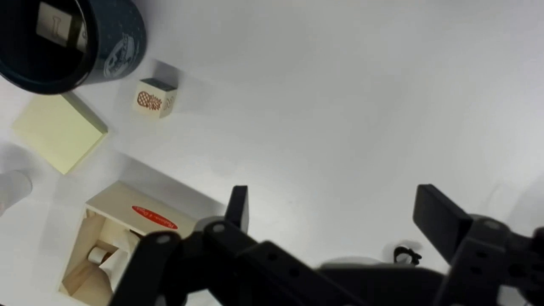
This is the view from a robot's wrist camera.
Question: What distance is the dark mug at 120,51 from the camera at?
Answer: 28 cm

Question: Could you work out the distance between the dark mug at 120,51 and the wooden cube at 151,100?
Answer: 5 cm

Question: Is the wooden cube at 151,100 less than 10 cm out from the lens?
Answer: No

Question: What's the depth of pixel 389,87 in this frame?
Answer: 32 cm

